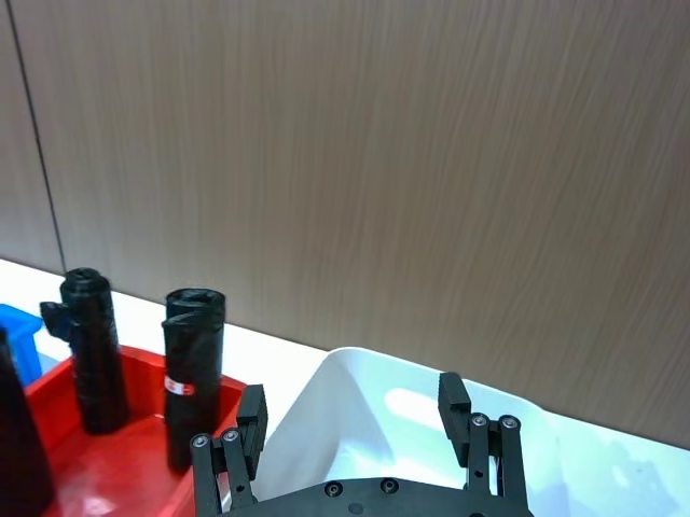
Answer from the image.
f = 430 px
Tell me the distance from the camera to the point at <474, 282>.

Roughly 46 cm

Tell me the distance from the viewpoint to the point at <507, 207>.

Roughly 42 cm

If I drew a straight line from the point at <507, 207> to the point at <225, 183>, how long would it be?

Roughly 31 cm

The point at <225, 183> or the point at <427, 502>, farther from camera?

The point at <225, 183>

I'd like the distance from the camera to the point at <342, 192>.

Roughly 46 cm

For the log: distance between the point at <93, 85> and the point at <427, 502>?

Roughly 57 cm

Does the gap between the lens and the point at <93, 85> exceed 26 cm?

Yes

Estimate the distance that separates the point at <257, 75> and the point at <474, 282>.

Roughly 32 cm

